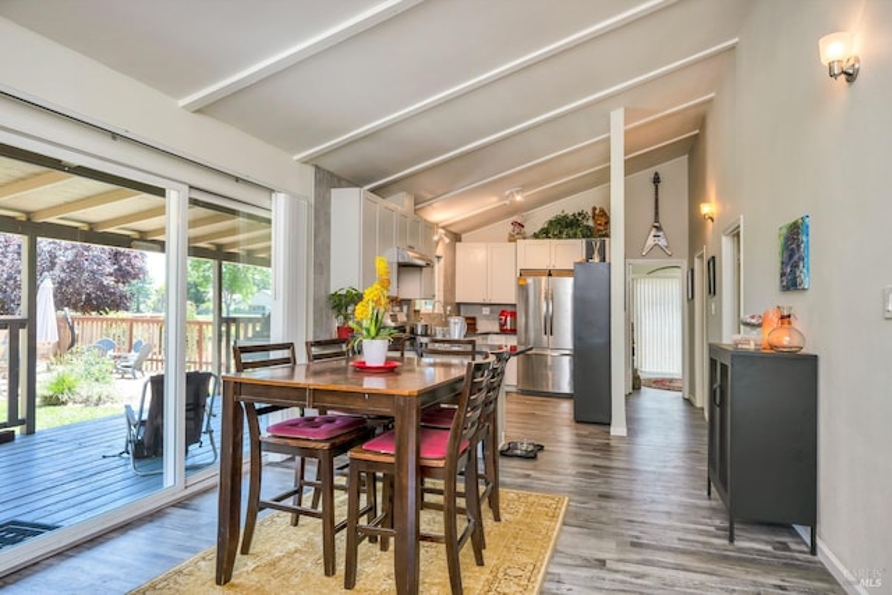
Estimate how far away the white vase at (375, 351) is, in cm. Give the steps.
Endpoints: (375, 339), (375, 367)
Physical size ≈ 14.3 cm
Size in pixels = 367 - 339 = 28 px
Focal length ≈ 530 px
Depth = focal length * physical size / size in pixels = 530 * 14.3 / 28 = 270.7 cm
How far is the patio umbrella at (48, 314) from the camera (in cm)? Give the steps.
Endpoints: (46, 275), (47, 344)
Physical size ≈ 34.2 cm
Size in pixels = sqrt((47 - 46)^2 + (344 - 275)^2) = 69 px
Depth = focal length * physical size / size in pixels = 530 * 34.2 / 69 = 262.7 cm
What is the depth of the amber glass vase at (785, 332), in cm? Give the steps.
Endpoints: (785, 307), (785, 352)
Physical size ≈ 23.7 cm
Size in pixels = 352 - 307 = 45 px
Depth = focal length * physical size / size in pixels = 530 * 23.7 / 45 = 279.1 cm
